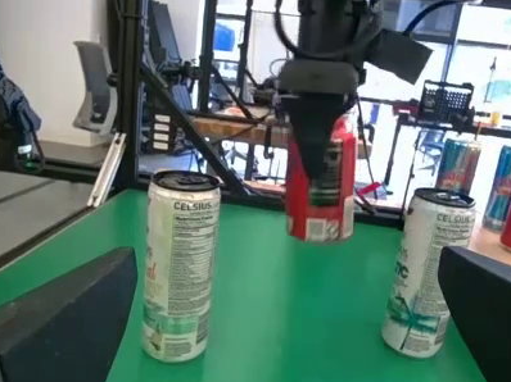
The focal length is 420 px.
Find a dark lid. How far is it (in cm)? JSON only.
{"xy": [185, 181], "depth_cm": 33.3}
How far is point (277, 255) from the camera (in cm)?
62.4
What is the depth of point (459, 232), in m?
0.365
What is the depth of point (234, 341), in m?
0.410
